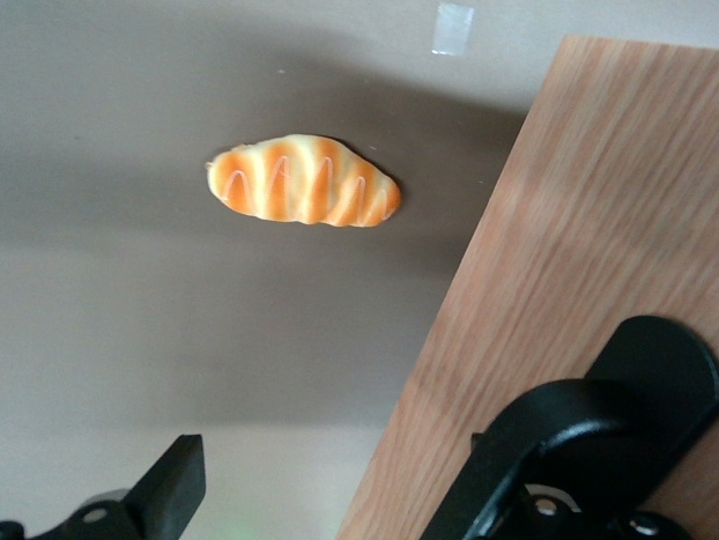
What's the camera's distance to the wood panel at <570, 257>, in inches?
5.2 inches
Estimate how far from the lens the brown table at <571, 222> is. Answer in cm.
13.3 centimeters
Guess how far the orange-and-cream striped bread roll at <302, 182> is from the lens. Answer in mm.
295 millimeters
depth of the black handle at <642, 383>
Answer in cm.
10.5 centimeters
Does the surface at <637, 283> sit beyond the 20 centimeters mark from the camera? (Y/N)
N
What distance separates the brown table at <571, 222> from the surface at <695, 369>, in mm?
53 millimeters
